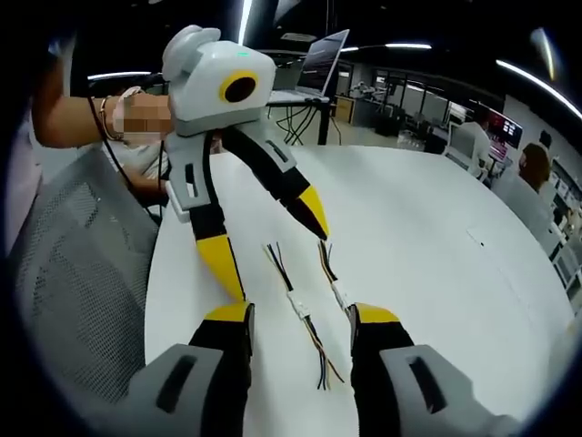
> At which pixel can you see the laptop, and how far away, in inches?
<323, 59>, 18.0 in
